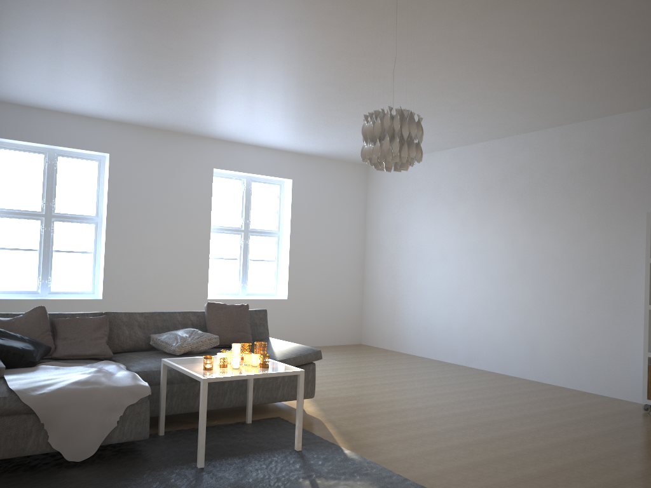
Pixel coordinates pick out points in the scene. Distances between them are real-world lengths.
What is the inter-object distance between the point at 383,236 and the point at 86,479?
6.10 metres

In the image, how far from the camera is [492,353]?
6.70 meters

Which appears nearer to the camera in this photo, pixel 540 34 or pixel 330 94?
pixel 540 34

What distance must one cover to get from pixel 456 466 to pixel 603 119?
13.4 ft

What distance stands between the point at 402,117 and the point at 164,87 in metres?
3.00

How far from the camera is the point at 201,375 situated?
10.6 feet

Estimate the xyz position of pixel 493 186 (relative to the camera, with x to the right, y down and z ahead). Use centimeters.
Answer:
(203, -80, 682)

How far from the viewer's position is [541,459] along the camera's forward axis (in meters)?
3.54

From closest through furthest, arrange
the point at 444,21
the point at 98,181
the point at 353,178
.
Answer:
the point at 444,21
the point at 98,181
the point at 353,178

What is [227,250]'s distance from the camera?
7767 mm

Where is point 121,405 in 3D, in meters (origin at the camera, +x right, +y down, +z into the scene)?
(-1.17, 0.88, 3.24)

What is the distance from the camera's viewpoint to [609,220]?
18.4ft

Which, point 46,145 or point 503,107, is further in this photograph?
point 46,145

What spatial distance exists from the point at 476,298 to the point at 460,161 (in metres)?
1.77

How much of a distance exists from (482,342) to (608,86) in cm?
326

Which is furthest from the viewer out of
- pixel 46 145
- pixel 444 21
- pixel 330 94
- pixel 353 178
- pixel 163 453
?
pixel 353 178

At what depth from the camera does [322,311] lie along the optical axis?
835 centimetres

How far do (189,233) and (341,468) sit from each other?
4611 mm

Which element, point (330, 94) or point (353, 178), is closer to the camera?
point (330, 94)

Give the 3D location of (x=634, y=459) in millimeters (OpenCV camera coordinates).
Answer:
(1985, 1326, 3625)

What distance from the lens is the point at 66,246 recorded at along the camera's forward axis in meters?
6.61

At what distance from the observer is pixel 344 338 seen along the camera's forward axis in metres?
8.58

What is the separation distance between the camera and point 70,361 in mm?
3909
